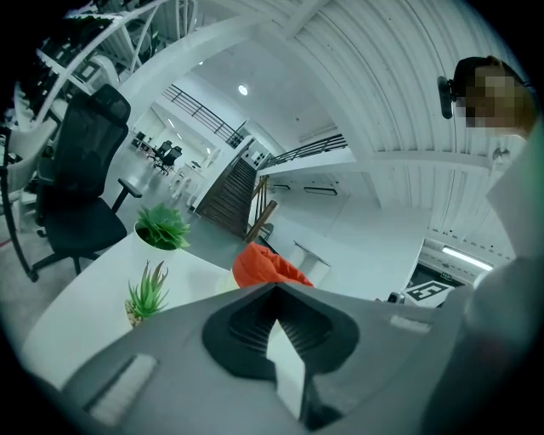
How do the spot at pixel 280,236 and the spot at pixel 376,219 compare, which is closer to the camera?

the spot at pixel 376,219

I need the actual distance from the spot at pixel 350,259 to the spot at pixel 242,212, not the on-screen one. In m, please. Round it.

~2.9 metres

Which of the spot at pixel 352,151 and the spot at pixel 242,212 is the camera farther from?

the spot at pixel 242,212

